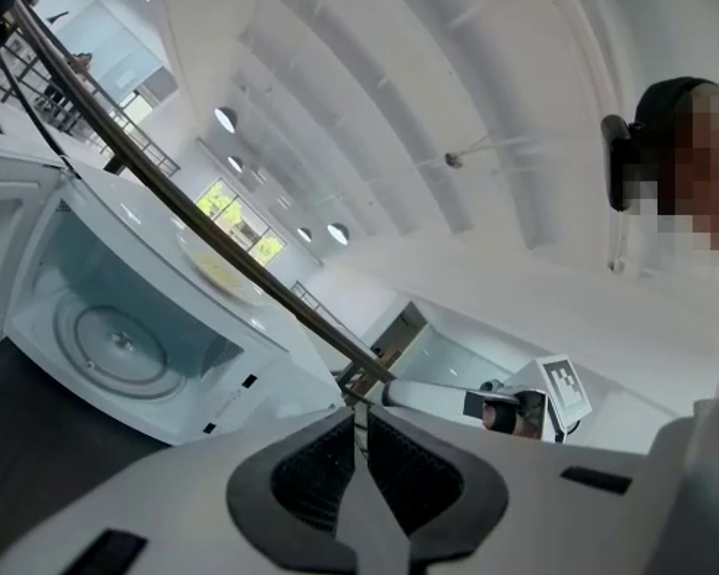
Query: Give me the range from the camera to the spot at pixel column 440, row 271.
Result: 3.80 m.
Query: What's the camera depth reading for the spot at pixel column 478, row 119?
Result: 2.13 m.
Query: How far into the scene is the spot at pixel column 387, row 168, counting from the camera?
Result: 3.83 m.
